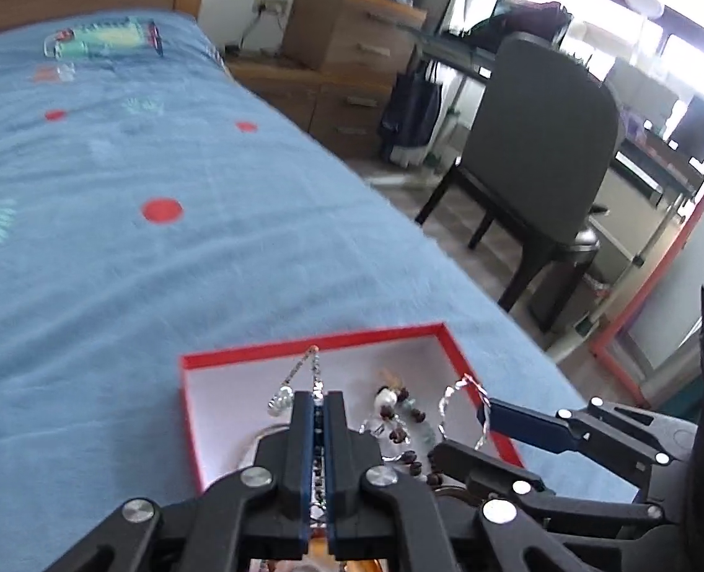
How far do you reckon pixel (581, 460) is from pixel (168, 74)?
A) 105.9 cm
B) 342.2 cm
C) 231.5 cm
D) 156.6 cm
A)
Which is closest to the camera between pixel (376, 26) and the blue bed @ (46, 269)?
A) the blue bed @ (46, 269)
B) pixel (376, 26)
A)
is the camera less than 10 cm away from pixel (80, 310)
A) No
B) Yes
A)
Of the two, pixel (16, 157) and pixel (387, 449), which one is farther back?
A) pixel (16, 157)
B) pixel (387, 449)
A)
